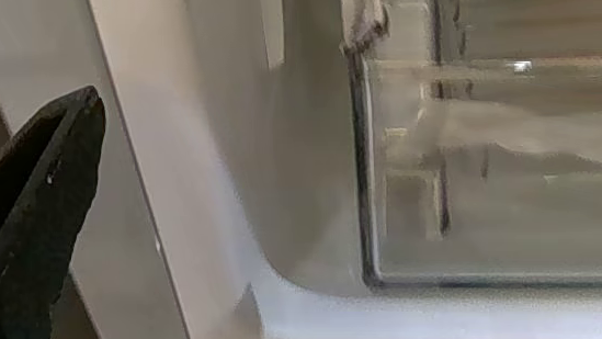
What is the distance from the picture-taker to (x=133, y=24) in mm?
139

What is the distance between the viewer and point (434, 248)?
0.219m

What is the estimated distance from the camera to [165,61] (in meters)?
0.146

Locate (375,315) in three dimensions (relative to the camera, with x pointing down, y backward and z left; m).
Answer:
(0.043, -0.215, -0.022)

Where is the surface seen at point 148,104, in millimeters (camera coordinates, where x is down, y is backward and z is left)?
(-14, -153, 33)

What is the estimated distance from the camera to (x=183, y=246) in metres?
0.185

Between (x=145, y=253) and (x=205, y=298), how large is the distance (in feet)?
0.080

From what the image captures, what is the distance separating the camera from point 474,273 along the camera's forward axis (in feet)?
0.709

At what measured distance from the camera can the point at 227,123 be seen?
168 millimetres

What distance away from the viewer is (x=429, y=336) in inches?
8.41

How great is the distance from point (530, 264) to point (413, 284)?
0.036m

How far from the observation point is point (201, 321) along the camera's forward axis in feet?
0.680

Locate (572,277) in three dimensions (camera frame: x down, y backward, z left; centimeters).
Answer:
(3.2, -21.3, -8.1)

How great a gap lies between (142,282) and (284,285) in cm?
4.2

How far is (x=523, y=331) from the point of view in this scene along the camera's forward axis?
0.211 meters
